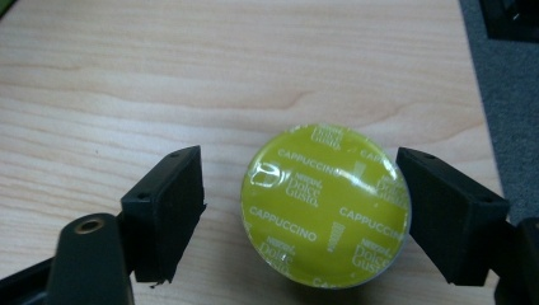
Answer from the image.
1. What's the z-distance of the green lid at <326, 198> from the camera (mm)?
88 millimeters
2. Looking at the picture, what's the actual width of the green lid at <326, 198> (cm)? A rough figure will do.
5 centimeters
